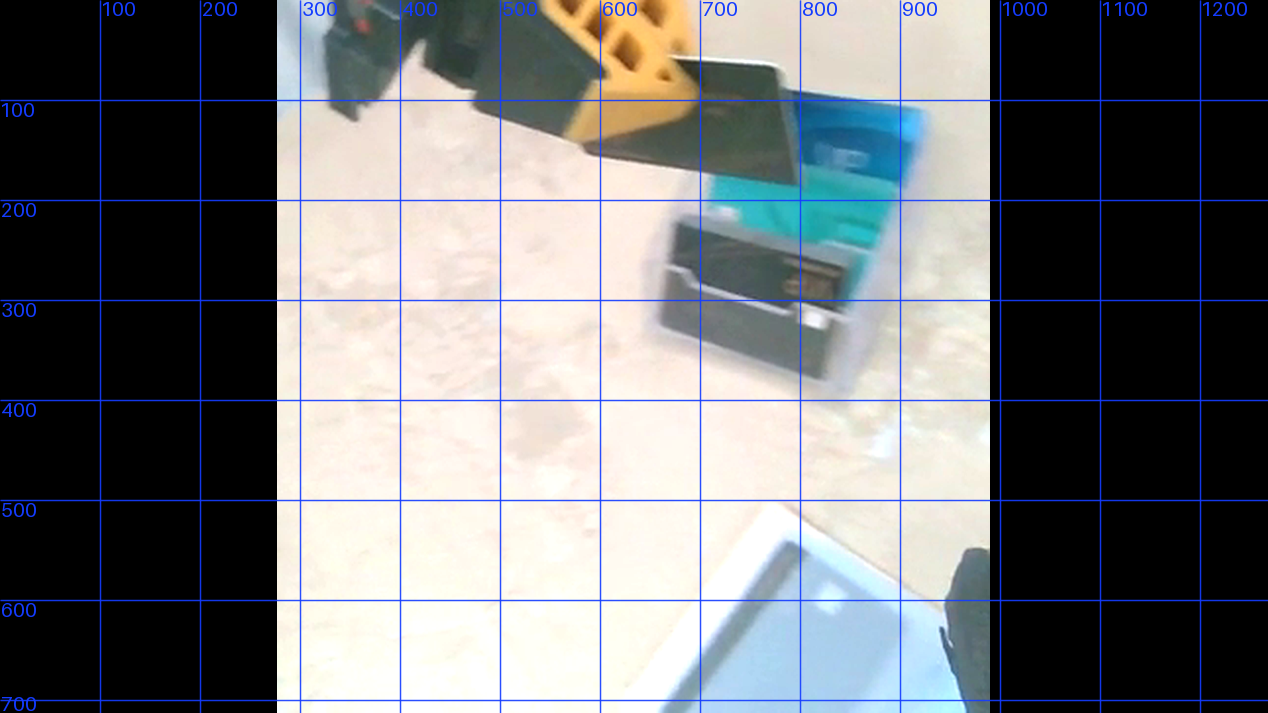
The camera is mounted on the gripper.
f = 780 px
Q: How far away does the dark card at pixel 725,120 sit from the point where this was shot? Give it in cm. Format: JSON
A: {"value_cm": 23.8}
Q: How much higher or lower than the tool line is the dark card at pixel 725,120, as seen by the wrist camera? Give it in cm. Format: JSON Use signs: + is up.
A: {"up_cm": 1.6}
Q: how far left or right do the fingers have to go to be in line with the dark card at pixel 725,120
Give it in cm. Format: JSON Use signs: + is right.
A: {"right_cm": 4.8}
